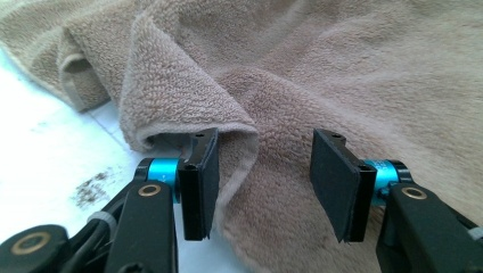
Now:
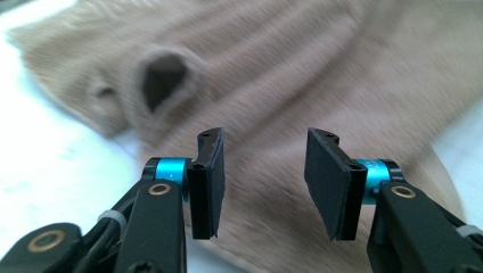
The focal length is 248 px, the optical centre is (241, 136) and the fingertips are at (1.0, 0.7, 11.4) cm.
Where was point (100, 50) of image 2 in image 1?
[75, 18]
